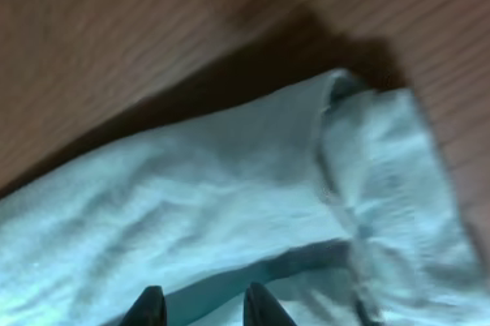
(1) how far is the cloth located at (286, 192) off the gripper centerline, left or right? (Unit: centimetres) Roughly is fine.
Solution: right by 3
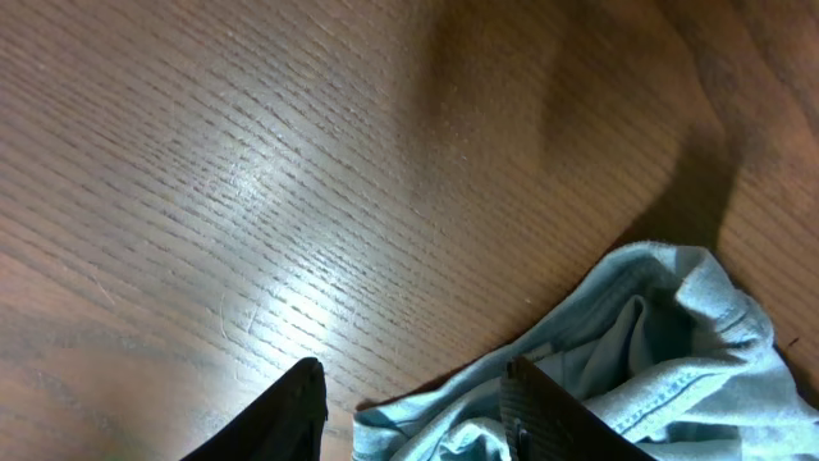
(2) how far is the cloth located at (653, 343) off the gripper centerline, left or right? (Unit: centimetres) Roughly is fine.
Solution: right by 9
